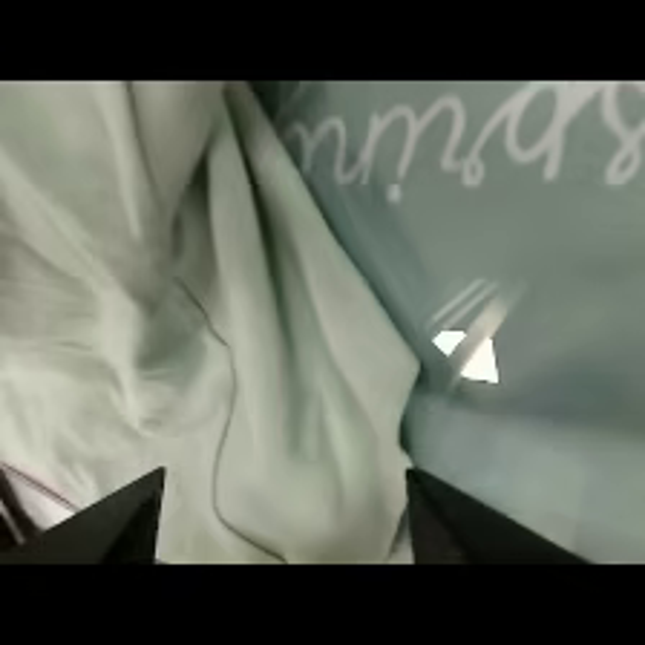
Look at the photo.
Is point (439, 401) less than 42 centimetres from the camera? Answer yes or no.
yes
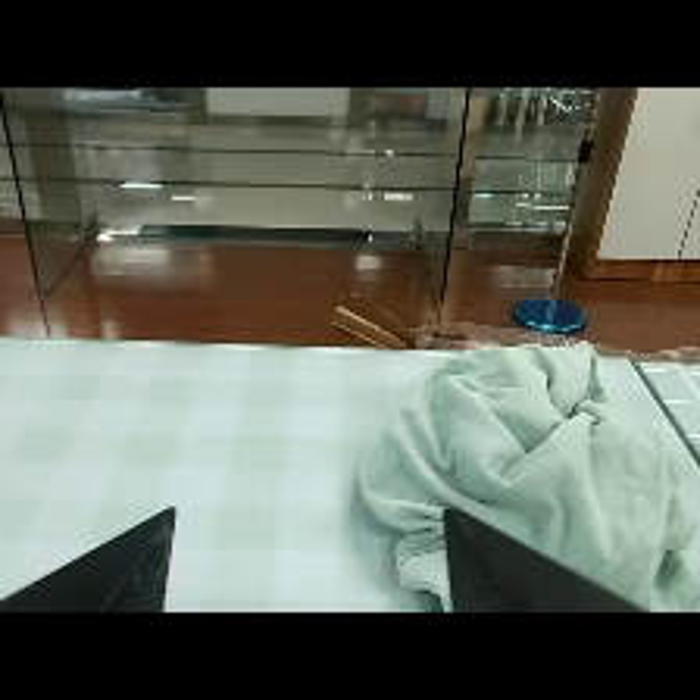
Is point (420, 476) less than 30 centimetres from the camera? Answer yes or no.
no
